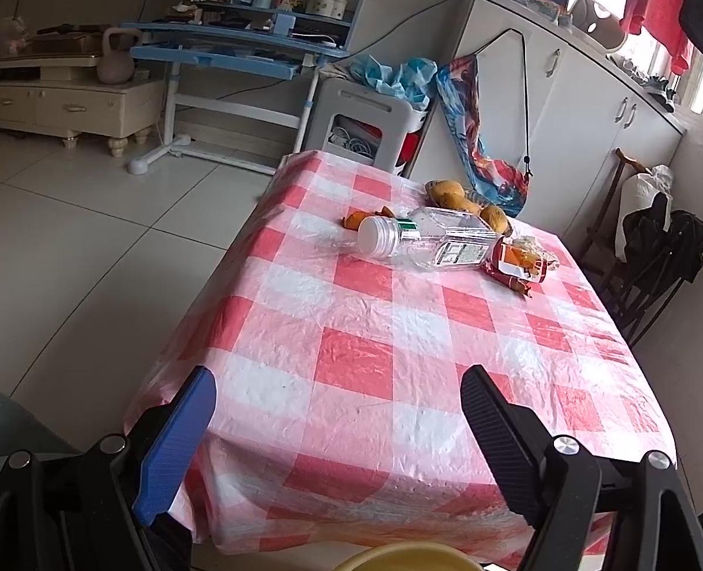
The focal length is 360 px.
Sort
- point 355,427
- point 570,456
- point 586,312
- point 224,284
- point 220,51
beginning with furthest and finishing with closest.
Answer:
point 220,51 → point 586,312 → point 224,284 → point 355,427 → point 570,456

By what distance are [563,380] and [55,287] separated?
0.997 m

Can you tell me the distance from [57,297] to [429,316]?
827 millimetres

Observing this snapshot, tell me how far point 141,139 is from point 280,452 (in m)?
1.576

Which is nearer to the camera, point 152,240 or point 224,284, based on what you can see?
point 224,284

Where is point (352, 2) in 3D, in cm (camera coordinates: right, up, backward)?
(1.5, 108.0, -107.9)

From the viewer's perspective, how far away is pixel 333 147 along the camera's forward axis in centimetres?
127.3

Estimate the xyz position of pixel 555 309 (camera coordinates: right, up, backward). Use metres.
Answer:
(0.257, -0.032, -0.407)

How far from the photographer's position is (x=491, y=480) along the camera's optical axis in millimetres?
203

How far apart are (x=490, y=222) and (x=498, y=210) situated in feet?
0.105

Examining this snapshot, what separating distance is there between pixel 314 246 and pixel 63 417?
567mm

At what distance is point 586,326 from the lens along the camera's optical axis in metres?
0.400

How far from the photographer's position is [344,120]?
4.003 ft

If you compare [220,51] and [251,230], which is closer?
[251,230]

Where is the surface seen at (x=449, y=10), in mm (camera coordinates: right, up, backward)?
(405, 1084, -1103)

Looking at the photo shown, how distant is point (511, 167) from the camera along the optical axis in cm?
124.1

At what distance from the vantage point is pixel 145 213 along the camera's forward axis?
3.275ft

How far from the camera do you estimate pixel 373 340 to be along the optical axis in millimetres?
274

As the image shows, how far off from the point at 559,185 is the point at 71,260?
1.732m

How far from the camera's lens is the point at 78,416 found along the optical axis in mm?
484

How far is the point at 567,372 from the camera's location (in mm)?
316

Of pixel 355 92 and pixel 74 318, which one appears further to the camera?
pixel 355 92

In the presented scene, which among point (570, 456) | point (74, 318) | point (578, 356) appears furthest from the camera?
point (74, 318)
